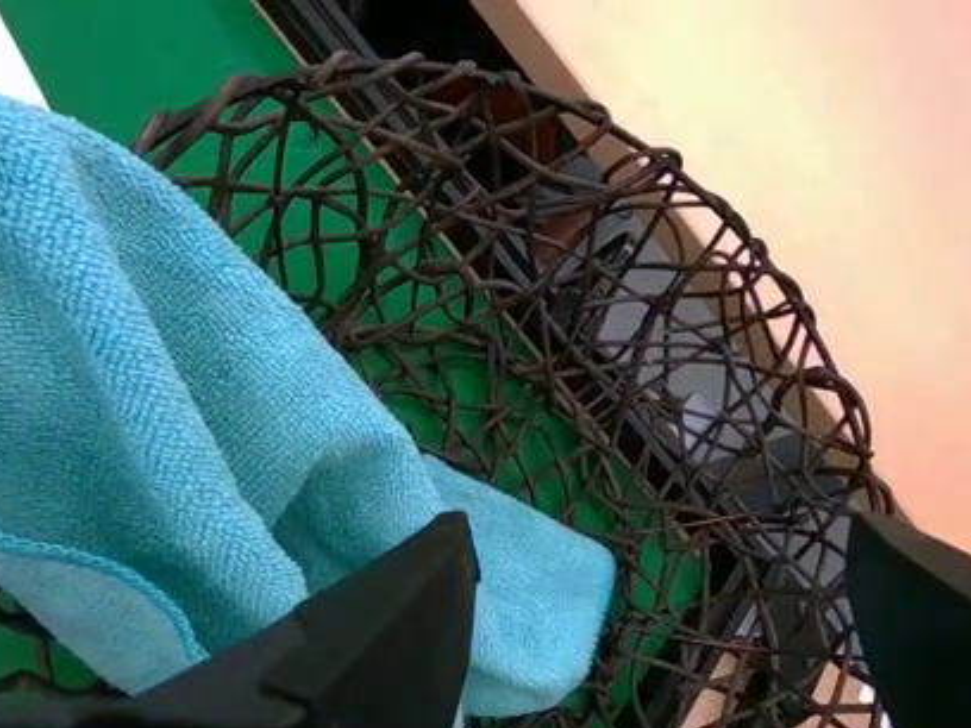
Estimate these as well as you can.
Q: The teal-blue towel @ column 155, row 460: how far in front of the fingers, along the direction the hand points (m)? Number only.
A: 0.045
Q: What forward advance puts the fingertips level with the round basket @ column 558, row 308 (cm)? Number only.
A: 26.0
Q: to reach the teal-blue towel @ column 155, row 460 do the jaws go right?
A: no
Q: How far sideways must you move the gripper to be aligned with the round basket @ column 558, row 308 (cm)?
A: left 2.6
